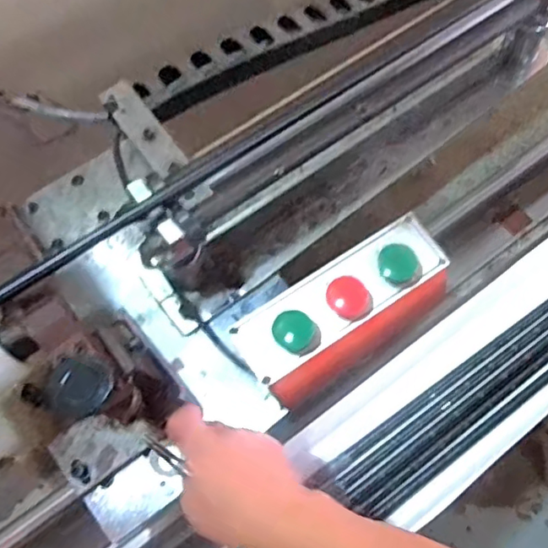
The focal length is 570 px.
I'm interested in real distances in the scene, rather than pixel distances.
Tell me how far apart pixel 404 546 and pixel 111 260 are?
45.4cm

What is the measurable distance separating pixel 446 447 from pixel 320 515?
0.21m

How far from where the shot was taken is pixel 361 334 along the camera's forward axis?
0.59 m

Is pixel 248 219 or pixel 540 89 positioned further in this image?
pixel 540 89

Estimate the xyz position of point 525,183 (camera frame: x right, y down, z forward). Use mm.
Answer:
(365, -128, 765)

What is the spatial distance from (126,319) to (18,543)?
0.858 feet

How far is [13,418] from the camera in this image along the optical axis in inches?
29.29

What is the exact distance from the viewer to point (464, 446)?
0.56 m

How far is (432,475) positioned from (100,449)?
0.34 metres

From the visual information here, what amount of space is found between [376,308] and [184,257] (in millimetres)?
198

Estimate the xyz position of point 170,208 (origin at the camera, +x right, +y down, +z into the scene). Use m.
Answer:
(-0.084, -0.056, 0.562)

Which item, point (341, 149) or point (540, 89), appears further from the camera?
point (540, 89)

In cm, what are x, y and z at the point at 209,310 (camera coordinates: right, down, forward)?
(-6.1, 4.5, 65.9)

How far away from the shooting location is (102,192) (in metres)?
0.76

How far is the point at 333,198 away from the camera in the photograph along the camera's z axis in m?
0.69

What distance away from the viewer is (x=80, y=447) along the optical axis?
2.039 feet

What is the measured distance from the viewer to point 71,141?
856 millimetres

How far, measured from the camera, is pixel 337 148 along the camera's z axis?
2.195ft

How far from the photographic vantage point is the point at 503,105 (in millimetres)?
798

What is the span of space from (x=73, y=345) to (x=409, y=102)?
441 millimetres
